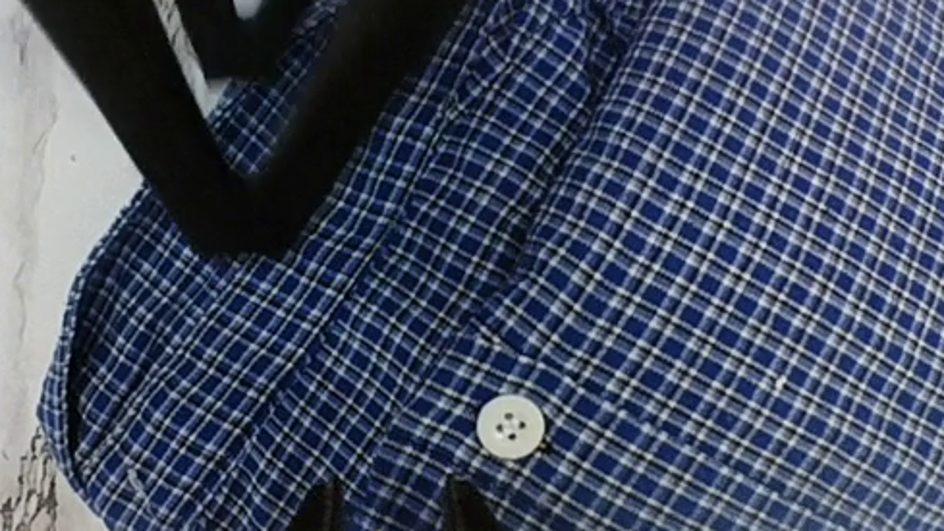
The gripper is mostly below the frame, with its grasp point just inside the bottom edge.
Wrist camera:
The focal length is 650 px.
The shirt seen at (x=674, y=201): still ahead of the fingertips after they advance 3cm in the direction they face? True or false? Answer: True.
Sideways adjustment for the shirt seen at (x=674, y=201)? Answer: Right by 2.2in.
